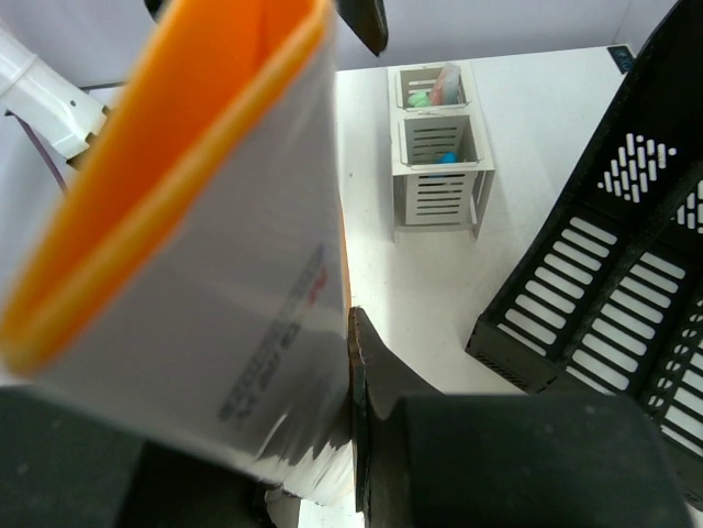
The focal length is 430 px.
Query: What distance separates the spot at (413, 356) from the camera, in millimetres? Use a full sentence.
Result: The distance from the camera to the spot at (413, 356) comes out to 485 millimeters.
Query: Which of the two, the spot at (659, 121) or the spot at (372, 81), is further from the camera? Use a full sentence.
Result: Of the spot at (659, 121) and the spot at (372, 81), the camera is farther from the spot at (372, 81).
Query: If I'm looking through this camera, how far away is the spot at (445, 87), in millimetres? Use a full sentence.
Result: The spot at (445, 87) lies at roughly 526 millimeters from the camera.
